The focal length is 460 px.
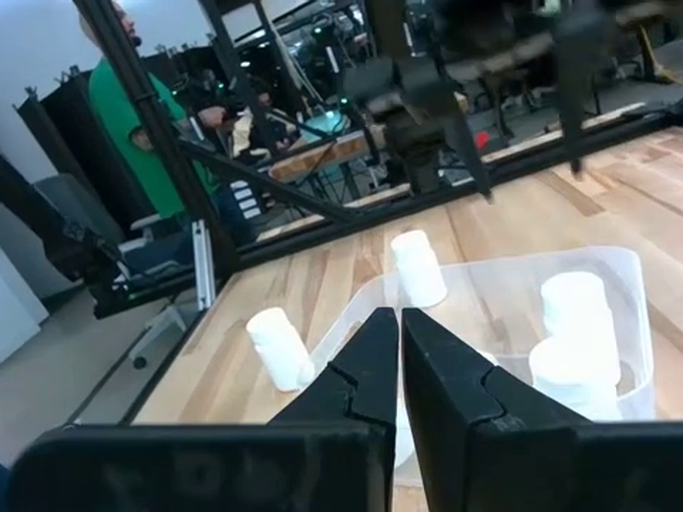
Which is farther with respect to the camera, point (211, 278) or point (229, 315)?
point (211, 278)

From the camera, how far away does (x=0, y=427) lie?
2.794 meters

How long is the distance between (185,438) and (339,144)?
1747mm

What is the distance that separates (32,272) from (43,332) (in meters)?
0.561

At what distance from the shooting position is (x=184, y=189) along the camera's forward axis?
0.754 meters

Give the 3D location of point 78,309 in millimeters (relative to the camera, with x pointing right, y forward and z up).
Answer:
(-2410, 4357, -491)

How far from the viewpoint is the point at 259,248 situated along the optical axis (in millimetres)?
826

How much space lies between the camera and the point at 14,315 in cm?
392.5

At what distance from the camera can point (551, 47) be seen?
0.241 meters

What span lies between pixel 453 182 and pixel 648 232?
0.332 m

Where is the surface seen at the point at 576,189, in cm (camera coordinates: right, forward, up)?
(30.6, 58.7, 8.6)

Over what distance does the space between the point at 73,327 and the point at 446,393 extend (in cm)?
452.7

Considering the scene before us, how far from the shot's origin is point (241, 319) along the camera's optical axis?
629 millimetres

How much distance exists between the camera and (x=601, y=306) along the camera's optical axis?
26.8cm

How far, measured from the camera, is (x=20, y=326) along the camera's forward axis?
3.951 metres

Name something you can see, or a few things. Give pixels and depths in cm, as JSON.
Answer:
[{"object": "table", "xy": [522, 221], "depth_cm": 56.7}]

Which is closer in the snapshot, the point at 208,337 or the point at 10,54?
the point at 208,337

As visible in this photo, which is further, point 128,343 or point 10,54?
point 10,54
